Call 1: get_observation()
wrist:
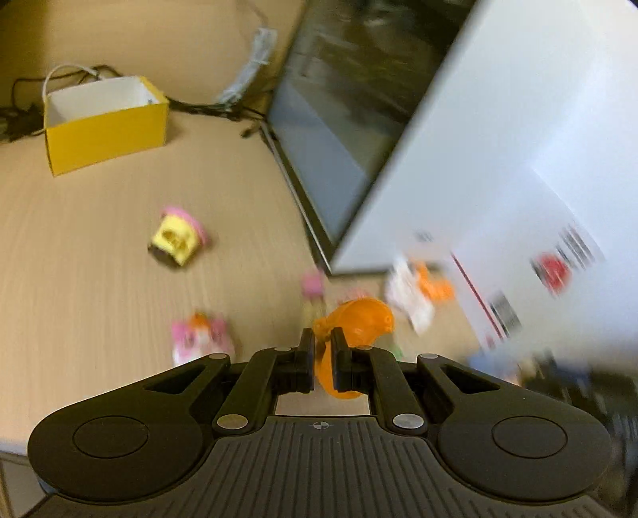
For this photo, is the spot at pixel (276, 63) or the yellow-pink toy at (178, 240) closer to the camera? yellow-pink toy at (178, 240)
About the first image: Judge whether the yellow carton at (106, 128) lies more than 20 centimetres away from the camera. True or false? true
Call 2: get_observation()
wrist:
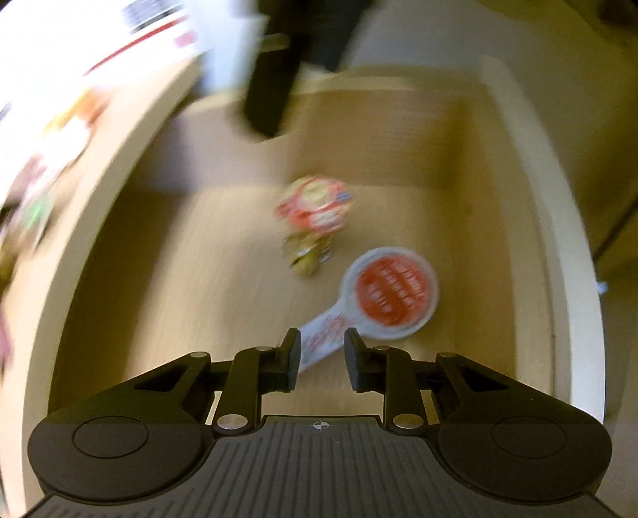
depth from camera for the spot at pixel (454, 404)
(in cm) 6.5
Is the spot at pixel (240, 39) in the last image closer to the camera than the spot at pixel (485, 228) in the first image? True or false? true
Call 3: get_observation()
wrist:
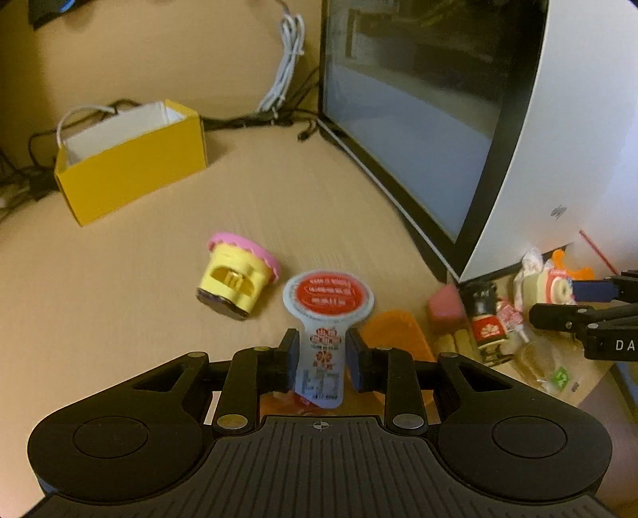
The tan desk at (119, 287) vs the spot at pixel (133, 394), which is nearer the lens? spot at pixel (133, 394)
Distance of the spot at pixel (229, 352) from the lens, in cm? 18.6
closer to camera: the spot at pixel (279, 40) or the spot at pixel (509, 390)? spot at pixel (509, 390)
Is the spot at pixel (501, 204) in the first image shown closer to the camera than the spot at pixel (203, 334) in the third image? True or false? false
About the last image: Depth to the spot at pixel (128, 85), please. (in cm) 33.8
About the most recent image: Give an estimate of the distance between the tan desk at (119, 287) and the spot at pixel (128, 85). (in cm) 35.5
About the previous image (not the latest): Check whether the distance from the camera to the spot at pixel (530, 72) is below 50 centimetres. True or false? true
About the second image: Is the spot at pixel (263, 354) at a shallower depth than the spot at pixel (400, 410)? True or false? false
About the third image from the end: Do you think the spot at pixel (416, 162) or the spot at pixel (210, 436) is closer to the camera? spot at pixel (210, 436)
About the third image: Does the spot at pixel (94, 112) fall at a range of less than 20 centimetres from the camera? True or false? false
